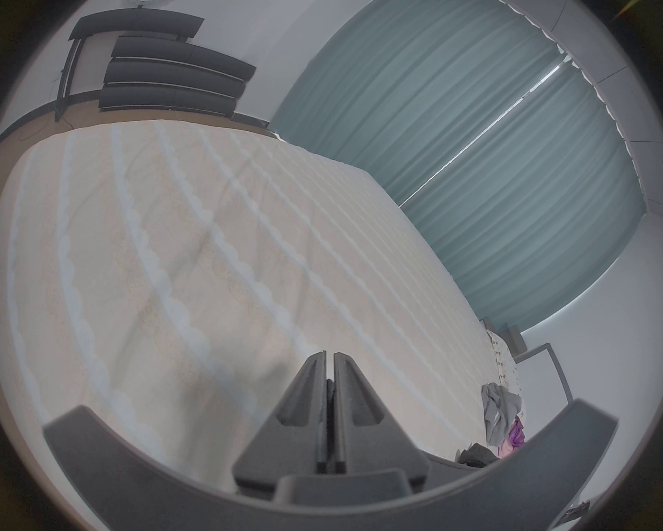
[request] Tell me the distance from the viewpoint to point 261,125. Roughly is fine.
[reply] 170 centimetres, roughly.
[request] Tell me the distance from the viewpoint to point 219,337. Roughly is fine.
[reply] 13 centimetres, roughly.
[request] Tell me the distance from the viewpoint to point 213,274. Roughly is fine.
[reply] 15 centimetres, roughly.
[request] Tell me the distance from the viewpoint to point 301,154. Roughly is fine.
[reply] 51 centimetres, roughly.
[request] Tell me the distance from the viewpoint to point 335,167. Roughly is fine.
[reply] 67 centimetres, roughly.
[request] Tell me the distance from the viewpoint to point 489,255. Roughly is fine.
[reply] 115 centimetres, roughly.
